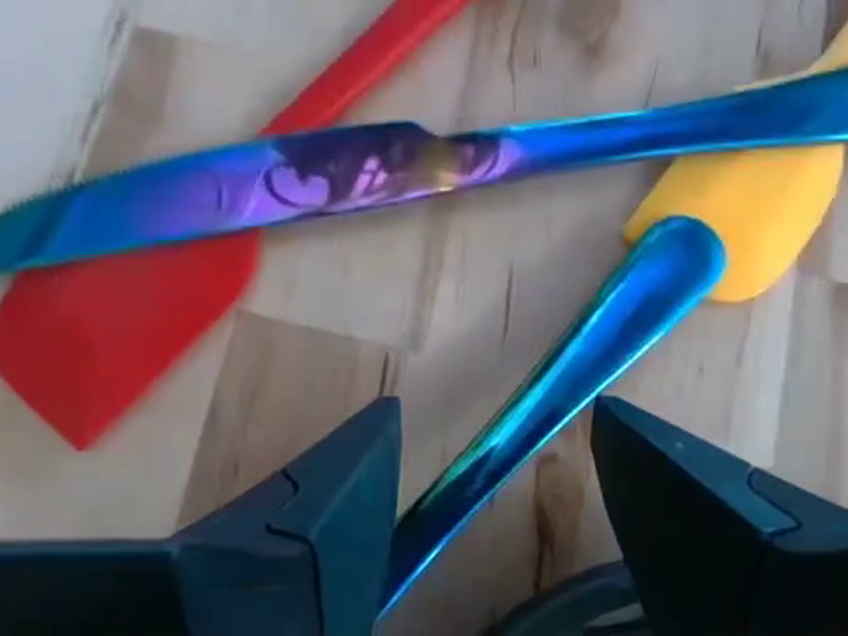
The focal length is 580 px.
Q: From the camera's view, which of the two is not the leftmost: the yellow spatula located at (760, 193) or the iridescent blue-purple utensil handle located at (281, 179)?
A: the yellow spatula
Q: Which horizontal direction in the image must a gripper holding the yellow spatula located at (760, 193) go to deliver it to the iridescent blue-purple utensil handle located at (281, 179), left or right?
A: left
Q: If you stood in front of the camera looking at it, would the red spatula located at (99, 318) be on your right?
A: yes
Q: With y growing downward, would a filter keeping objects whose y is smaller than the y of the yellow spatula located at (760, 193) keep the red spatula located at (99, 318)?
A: no
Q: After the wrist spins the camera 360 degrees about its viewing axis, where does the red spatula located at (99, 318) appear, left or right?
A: left
